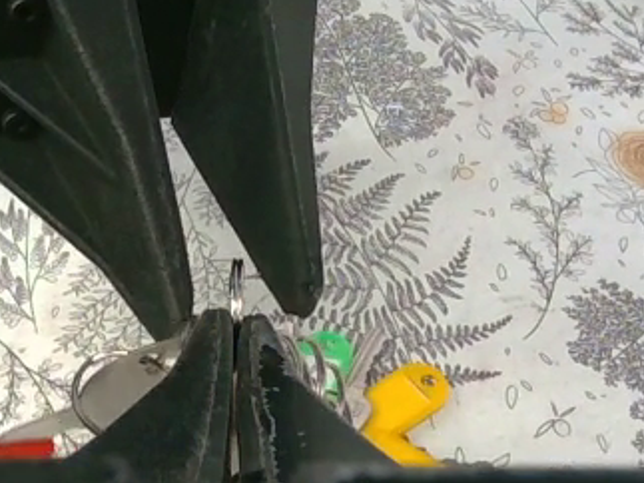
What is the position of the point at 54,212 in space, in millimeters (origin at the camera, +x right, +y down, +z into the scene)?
(-62, -7, 175)

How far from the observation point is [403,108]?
40.6cm

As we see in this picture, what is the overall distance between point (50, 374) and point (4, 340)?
0.087 ft

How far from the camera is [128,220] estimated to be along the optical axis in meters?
0.152

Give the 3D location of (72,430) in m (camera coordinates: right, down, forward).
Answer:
(-0.092, 0.070, 0.280)

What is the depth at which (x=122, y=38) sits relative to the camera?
0.143m

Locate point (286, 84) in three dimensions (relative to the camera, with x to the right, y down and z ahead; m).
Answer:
(-0.008, -0.033, 0.165)

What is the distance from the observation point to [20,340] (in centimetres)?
30.8

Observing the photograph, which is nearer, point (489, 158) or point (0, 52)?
point (0, 52)

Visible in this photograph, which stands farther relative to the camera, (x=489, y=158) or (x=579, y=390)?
(x=489, y=158)

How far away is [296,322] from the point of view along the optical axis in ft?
1.056

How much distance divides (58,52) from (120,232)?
0.041 metres

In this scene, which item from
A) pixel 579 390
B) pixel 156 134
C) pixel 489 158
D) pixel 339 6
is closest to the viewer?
pixel 156 134

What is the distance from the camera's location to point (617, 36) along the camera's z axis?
45.3cm

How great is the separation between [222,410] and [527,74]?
37.0cm

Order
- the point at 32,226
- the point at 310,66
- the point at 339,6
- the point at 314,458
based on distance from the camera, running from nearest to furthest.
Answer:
1. the point at 314,458
2. the point at 310,66
3. the point at 32,226
4. the point at 339,6

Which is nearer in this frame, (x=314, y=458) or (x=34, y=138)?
(x=314, y=458)

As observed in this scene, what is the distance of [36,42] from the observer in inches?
6.40

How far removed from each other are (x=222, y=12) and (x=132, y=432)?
0.115m

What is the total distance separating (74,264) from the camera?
0.333 m

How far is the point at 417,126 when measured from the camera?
39.9 centimetres

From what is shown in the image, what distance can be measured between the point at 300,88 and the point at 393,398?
0.526 feet
